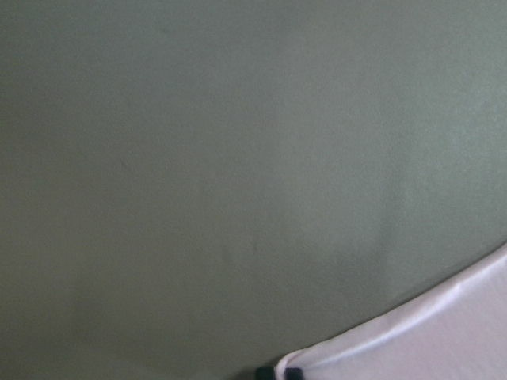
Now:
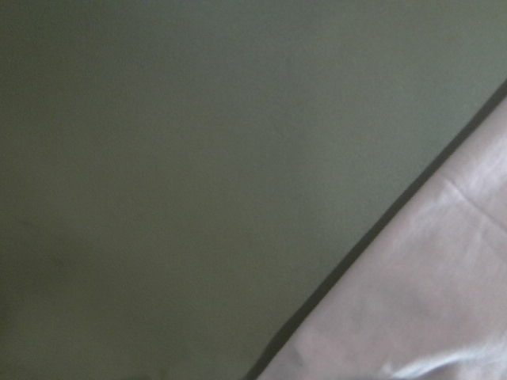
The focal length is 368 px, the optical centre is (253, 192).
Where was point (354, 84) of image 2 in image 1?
[194, 109]
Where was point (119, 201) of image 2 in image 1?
out of view
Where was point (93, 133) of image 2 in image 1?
out of view
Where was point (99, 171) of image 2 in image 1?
out of view
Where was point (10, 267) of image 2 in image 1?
out of view
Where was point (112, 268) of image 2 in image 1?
out of view
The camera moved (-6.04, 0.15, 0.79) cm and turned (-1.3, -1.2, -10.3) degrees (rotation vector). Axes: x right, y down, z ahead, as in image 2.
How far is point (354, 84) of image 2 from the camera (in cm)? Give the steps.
Same point in image 1: (194, 109)
Lens distortion: small
Corrected for the turn = (194, 109) rotated by (1.3, 1.2, 10.3) degrees = (218, 92)
Parallax in x = 218 − 354 = -136 px
Pixels from centre = 218 − 253 = -35 px
Depth = (focal length × move right − pixels from centre × move ahead) / parallax = (368 × (-6.04) − (-35) × 0.79) / (-136) = (-2222.72 − (-27.65)) / (-136) = -2195.07 / (-136) = 16.1 cm
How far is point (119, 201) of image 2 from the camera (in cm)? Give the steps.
Same point in image 1: out of view, so can't triangulate
Depth ≈ 15.7 cm
